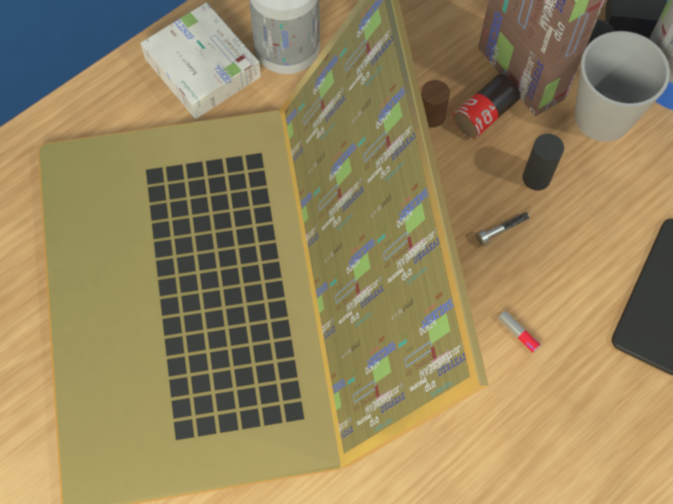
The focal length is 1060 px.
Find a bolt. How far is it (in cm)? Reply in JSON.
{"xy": [500, 229], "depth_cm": 98.1}
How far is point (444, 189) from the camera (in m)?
1.009
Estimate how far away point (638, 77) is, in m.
1.008
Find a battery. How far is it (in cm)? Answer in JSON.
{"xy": [519, 331], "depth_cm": 94.3}
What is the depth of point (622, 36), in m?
0.980
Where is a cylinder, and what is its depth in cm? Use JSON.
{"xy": [435, 101], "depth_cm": 99.7}
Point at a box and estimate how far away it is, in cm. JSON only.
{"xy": [201, 59], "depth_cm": 103.0}
